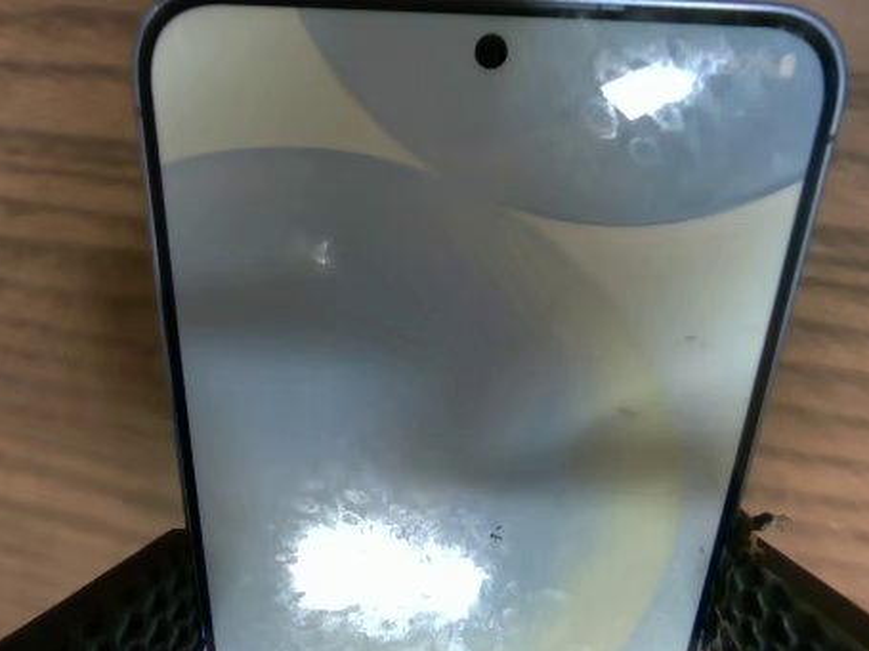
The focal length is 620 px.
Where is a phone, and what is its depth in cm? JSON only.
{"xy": [486, 189], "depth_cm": 6.9}
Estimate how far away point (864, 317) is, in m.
0.088
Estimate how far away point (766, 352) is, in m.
0.075
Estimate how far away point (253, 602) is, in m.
0.090
